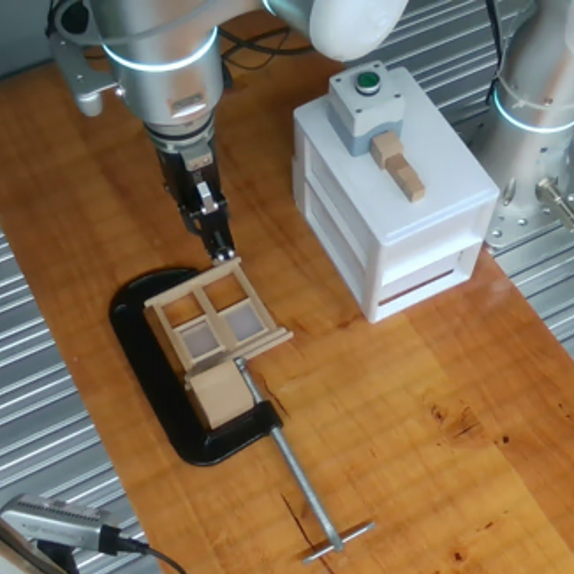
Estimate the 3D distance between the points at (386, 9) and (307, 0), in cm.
6.6
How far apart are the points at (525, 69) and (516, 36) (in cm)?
4.5
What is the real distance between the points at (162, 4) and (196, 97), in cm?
11.0
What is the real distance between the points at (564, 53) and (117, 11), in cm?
55.9
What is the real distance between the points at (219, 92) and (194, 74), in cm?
5.1
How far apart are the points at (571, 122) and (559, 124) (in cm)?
2.1
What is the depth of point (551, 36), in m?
0.955
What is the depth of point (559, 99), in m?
1.032
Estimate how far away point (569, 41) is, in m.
0.944
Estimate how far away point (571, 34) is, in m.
0.932
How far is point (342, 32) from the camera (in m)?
0.629
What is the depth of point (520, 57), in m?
1.013
